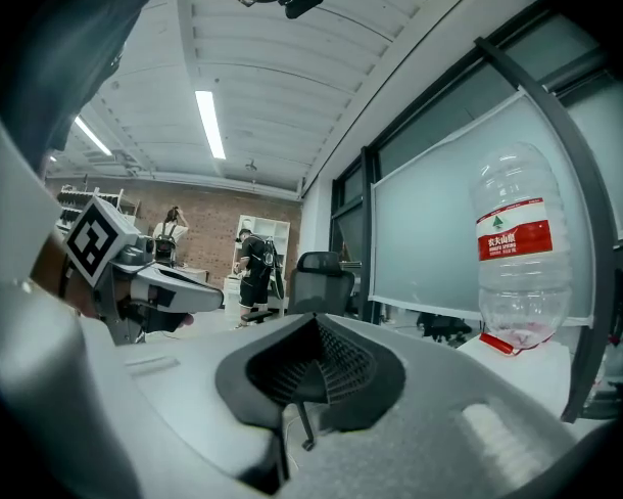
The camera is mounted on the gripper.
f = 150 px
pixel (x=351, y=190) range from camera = 211 cm
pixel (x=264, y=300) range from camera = 195 cm
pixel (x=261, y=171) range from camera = 273 cm
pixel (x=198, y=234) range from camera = 268 cm
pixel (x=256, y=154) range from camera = 226 cm
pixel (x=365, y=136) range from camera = 146 cm
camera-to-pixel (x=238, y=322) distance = 217 cm
